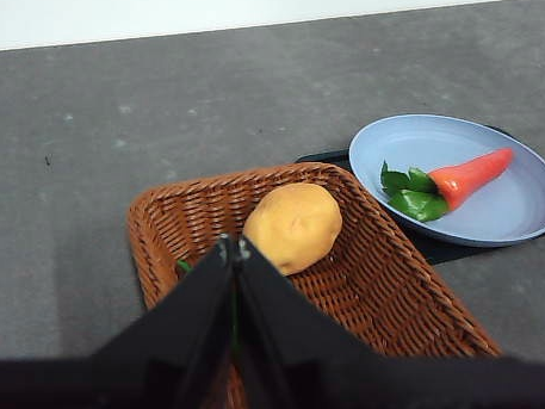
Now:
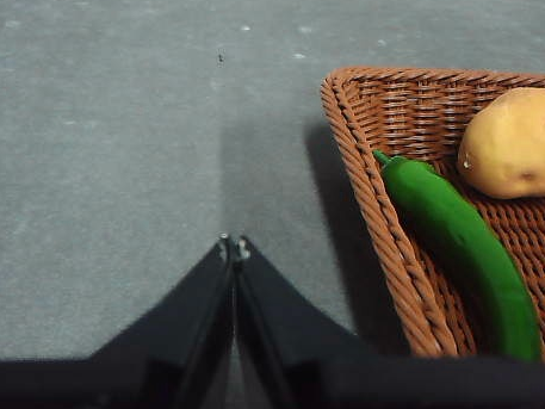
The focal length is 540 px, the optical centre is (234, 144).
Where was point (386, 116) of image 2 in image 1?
[188, 221]
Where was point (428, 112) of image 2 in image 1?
[220, 211]
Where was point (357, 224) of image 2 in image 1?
hidden
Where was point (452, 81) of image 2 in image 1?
[233, 184]
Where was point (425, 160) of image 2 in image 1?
hidden
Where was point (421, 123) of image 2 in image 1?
[216, 220]
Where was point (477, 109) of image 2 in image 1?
[255, 201]
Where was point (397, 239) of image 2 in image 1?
hidden
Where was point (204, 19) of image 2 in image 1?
[28, 113]
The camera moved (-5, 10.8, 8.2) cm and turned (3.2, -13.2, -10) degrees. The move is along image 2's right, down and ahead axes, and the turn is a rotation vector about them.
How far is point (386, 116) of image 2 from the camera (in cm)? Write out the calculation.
Match in image 1: (188, 221)
Lens distortion: small
With the camera's turn undone = (188, 221) rotated by (-3.2, 13.2, 10) degrees = (297, 254)
Disparity in y = 254 - 116 = 138 px
Pixels from centre = 254 - 144 = 110 px
Depth = (focal length * move down - pixels from centre * move ahead) / disparity = (540 * 10.8 - 110 * 8.2) / 138 = (5832 - 902) / 138 = 4930 / 138 = 35.7 cm
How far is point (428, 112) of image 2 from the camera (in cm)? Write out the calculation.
Match in image 1: (220, 211)
Lens distortion: small
With the camera's turn undone = (220, 211) rotated by (-3.2, 13.2, 10) degrees = (331, 251)
Disparity in y = 251 - 112 = 139 px
Pixels from centre = 251 - 144 = 107 px
Depth = (focal length * move down - pixels from centre * move ahead) / disparity = (540 * 10.8 - 107 * 8.2) / 139 = (5832 - 877.4) / 139 = 4954.6 / 139 = 35.6 cm
